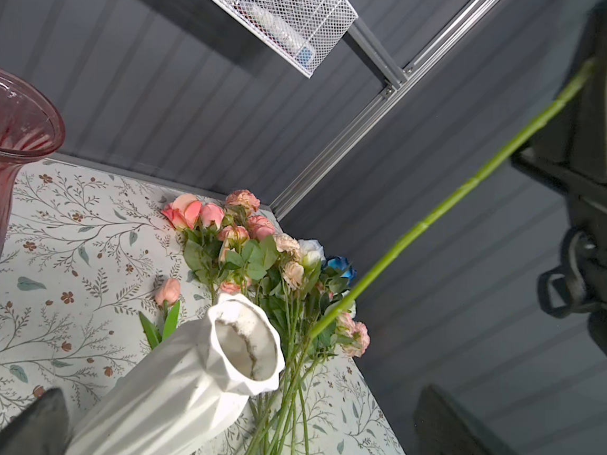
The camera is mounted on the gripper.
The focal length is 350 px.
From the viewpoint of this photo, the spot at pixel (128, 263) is 51 centimeters away.
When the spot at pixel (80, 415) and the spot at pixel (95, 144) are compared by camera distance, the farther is the spot at pixel (95, 144).
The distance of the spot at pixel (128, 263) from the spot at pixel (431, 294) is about 63 centimeters.
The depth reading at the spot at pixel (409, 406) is 84 centimeters.
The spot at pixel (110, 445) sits 27 centimeters from the camera.
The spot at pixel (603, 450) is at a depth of 69 centimeters.
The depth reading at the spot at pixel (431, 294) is 84 centimeters.
